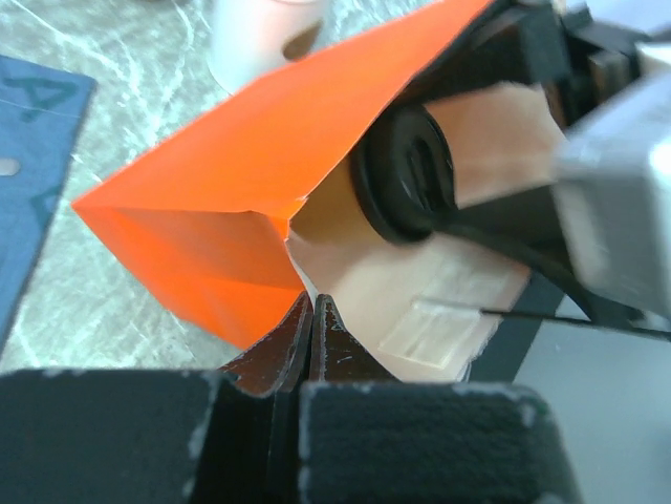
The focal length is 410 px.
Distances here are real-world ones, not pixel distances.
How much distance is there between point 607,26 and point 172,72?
412mm

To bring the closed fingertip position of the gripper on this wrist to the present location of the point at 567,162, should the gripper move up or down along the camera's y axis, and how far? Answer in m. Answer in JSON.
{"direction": "up", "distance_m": 0.037}

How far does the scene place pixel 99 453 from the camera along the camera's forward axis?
30 millimetres

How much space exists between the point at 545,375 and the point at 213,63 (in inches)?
19.62

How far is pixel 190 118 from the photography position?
0.422 m

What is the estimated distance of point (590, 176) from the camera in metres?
0.079

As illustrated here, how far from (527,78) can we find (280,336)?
105 mm

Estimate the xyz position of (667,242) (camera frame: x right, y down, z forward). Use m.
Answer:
(0.061, -0.002, 0.075)

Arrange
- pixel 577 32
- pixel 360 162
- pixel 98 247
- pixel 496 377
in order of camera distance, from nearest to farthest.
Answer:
pixel 577 32 → pixel 360 162 → pixel 98 247 → pixel 496 377

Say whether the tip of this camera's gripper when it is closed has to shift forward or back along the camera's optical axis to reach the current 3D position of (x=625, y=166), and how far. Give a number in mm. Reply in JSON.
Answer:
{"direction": "back", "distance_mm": 76}

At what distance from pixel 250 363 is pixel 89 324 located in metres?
0.309

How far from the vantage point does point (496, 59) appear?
0.135m

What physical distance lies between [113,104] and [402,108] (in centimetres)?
32.5

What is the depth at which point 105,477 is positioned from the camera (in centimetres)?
2.9

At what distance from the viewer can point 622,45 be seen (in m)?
0.121

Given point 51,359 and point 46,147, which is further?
point 46,147

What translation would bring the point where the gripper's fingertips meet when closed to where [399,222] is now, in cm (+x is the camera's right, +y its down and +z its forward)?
(4.3, -3.6, 8.1)

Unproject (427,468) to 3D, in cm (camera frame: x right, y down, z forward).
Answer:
(0.7, 1.5, 2.9)

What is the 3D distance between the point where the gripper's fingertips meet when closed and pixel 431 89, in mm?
107

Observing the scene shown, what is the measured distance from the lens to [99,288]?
0.342m

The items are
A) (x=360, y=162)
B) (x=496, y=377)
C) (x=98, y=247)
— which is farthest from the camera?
(x=496, y=377)

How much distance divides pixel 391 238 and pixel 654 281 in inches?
6.27

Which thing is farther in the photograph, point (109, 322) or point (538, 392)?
point (538, 392)

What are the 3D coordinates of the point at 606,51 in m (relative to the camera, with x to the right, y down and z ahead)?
(0.083, -0.061, 0.123)

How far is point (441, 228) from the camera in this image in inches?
9.24

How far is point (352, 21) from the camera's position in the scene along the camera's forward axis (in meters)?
0.549
